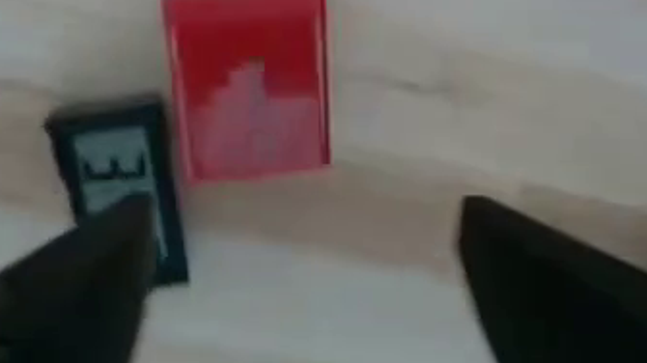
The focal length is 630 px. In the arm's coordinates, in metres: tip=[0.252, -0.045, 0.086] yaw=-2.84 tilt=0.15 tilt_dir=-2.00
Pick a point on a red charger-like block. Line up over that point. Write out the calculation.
Red charger-like block: pixel (246, 26)
Where the gripper would land: (250, 93)
Gap right in the image ≈ -0.005 m
Gap up in the image ≈ 0.027 m
Image right, in the arm's axes = (cos(yaw), sin(yaw)) = (cos(-2.84), sin(-2.84)) = (-0.955, -0.297)
Image up, in the arm's axes = (-sin(yaw), cos(yaw)) = (0.297, -0.955)
Move = gap right × image right + gap up × image up = -0.005 × (-0.955, -0.297) + 0.027 × (0.297, -0.955) = (0.013, -0.024) m
Goal = tip + move = (0.252, -0.045) + (0.013, -0.024) = (0.265, -0.069) m
Distance to move = √(0.013² + (-0.024)²) = 0.027 m
Lined up before the move (within 0.02 m)? 0.027 ≥ 0.02, so no
